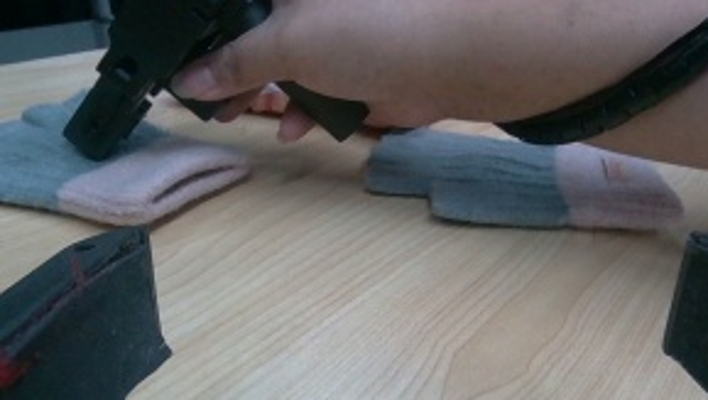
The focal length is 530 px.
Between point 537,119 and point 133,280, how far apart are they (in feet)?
0.605

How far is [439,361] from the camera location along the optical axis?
0.178 meters

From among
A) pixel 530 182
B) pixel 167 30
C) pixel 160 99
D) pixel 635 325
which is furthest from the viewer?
pixel 160 99

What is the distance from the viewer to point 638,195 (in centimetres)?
26.4

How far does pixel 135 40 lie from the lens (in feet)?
0.749

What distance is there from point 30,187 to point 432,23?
19.8cm

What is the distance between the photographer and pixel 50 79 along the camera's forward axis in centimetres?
42.9

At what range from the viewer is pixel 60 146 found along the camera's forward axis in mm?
291

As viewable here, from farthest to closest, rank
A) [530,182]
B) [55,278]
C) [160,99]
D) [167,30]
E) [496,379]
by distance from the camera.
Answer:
[160,99] > [530,182] > [167,30] > [496,379] > [55,278]

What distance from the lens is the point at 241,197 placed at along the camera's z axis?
0.897ft

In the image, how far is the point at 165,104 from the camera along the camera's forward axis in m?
0.391

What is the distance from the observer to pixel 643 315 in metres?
0.202

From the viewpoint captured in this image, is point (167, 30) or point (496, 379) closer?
point (496, 379)

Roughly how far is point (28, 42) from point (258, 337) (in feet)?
5.909

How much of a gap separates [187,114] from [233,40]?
149 millimetres

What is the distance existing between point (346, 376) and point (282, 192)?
0.129 meters

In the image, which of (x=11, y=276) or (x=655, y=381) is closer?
(x=655, y=381)

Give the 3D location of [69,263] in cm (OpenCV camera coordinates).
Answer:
(-4.1, 0.9, 7.7)

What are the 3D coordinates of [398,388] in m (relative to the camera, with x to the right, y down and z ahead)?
(0.014, 0.060, 0.166)

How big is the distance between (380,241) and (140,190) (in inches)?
4.35

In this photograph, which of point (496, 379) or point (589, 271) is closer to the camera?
point (496, 379)

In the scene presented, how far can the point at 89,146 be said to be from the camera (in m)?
0.271

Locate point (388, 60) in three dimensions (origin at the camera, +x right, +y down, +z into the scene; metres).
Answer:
(0.014, -0.057, 0.221)
